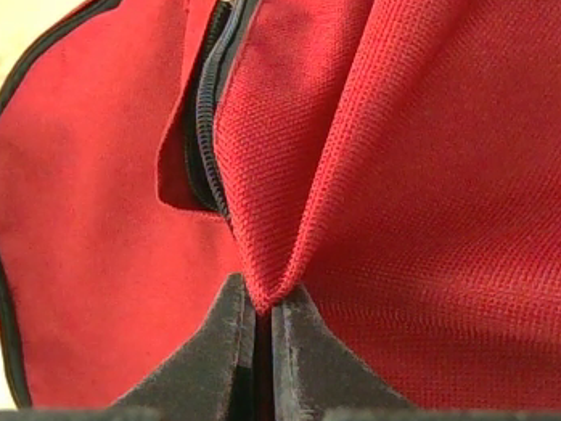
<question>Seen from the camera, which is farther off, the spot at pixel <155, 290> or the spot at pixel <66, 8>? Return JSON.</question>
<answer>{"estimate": "spot at pixel <66, 8>"}</answer>
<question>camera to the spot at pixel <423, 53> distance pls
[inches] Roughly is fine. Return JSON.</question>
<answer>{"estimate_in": 6}</answer>
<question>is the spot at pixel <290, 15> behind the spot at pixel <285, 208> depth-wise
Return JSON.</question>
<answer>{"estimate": true}</answer>
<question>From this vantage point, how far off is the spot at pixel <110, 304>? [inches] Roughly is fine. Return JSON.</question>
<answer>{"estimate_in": 13}</answer>
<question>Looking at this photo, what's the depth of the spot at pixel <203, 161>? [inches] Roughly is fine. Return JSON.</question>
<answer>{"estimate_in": 8}</answer>
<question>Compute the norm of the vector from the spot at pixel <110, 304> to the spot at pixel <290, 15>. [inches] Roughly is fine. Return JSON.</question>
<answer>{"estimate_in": 7}</answer>
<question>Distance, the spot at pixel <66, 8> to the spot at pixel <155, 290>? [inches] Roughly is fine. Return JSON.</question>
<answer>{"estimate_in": 10}</answer>
